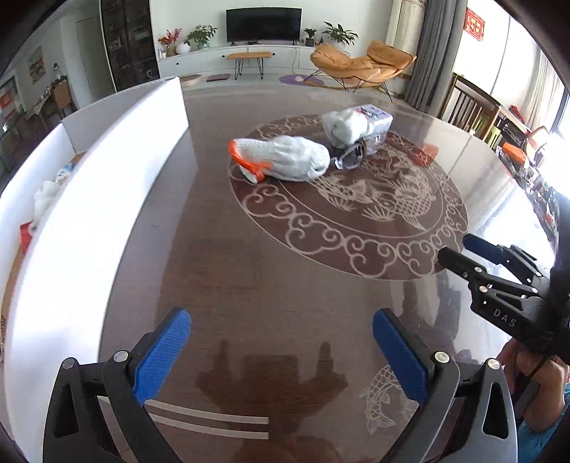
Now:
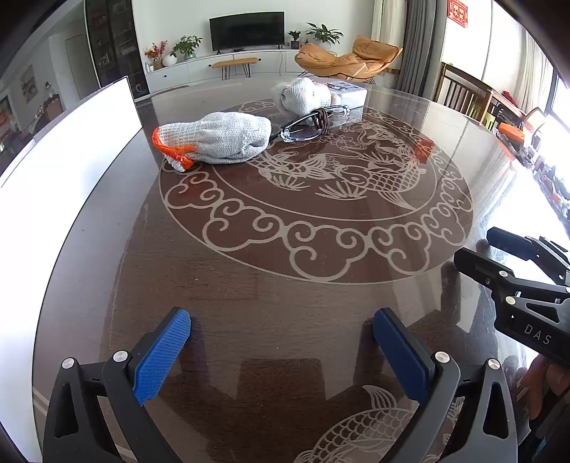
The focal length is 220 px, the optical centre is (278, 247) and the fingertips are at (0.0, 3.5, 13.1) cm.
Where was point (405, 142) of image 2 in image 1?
[421, 170]
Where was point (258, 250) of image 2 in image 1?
[328, 254]
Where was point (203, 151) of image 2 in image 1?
[276, 169]
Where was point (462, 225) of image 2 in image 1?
[458, 244]
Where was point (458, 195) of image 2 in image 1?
[457, 219]
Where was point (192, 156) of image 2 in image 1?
[265, 171]
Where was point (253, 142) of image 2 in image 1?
[316, 168]
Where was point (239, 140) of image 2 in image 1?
[308, 165]
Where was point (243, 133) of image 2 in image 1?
[311, 160]
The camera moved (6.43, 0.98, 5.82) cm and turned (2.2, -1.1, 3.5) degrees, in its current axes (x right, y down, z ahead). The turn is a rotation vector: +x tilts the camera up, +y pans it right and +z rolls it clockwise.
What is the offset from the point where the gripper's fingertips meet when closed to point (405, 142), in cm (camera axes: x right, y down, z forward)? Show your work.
Same point in image 1: (421, 170)
Lens distortion: large, but it has little effect on this depth
Corrected for the turn = (421, 170) rotated by (-2.2, 1.1, -3.5) degrees = (420, 170)
Shift in y = 170 − 142 = 28 px
Pixels from centre = 170 − 247 = -77 px
Depth = (focal length × move down − pixels from centre × move ahead) ÷ shift = (220 × 0.98 − (-77) × 5.82) ÷ 28 = (215.6 − (-448.14)) ÷ 28 = 663.74 ÷ 28 = 23.7 cm
Right of the camera ≈ 17.2 cm
Down from the camera ≈ -14.2 cm
Offset = (right, down, depth) − fingertips = (17.2, -14.2, 23.7) − (0.0, 3.5, 13.1) = (17.2, -17.7, 10.6) cm
Between the fingers? no
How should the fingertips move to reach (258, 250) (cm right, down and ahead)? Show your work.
Same point in image 1: (328, 254)
Lens distortion: small
Corrected for the turn = (328, 254) rotated by (-2.2, 1.1, -3.5) degrees = (333, 259)
Shift in x = 333 − 258 = 75 px
Pixels from centre = 333 − 278 = 55 px
Depth = (focal length × move right − pixels from centre × move ahead) ÷ shift = (220 × 6.43 − 55 × 5.82) ÷ 75 = (1414.6 − 320.1) ÷ 75 = 1094.5 ÷ 75 = 14.6 cm
Right of the camera = (x − centre x) × depth ÷ focal length = (258 − 278) × 14.6 ÷ 220 = -1.3 cm
Down from the camera = (y − centre y) × depth ÷ focal length = (250 − 247) × 14.6 ÷ 220 = 0.2 cm
Offset = (right, down, depth) − fingertips = (-1.3, 0.2, 14.6) − (0.0, 3.5, 13.1) = (-1.3, -3.3, 1.5) cm
Between the fingers? no
